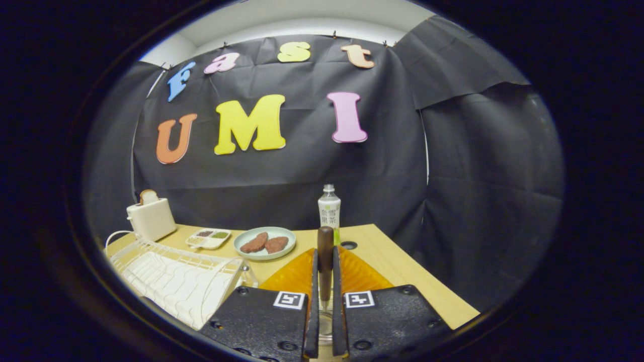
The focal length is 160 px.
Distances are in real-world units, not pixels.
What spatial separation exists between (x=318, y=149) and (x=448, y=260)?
806 millimetres

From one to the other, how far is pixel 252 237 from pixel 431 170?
0.81m

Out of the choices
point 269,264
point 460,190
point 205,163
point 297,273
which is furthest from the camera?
point 205,163

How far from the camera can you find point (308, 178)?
0.66m

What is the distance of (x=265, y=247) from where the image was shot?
0.40 metres

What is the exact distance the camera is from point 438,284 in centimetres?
19.7

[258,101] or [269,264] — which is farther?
[258,101]

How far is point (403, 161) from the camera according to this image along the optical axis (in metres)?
0.67

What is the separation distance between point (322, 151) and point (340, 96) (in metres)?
0.32

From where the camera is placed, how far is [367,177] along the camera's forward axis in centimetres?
67.4

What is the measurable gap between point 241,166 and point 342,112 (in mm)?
515

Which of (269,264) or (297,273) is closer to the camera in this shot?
(297,273)

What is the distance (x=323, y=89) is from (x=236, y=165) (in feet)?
1.86

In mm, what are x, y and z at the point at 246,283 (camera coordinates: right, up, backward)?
(-166, -235, -241)

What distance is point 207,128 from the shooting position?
0.58m

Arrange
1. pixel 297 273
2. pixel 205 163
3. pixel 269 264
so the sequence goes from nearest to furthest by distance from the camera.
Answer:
1. pixel 297 273
2. pixel 269 264
3. pixel 205 163

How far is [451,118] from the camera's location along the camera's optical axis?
0.46 meters

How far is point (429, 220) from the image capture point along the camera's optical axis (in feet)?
2.12

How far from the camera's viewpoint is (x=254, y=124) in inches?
24.39

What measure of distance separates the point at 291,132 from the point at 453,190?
28.91 inches

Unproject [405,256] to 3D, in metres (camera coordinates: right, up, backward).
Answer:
(0.199, -0.209, -0.337)

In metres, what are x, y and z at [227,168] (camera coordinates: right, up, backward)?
(-0.439, 0.083, -0.621)

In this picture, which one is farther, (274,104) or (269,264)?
(274,104)
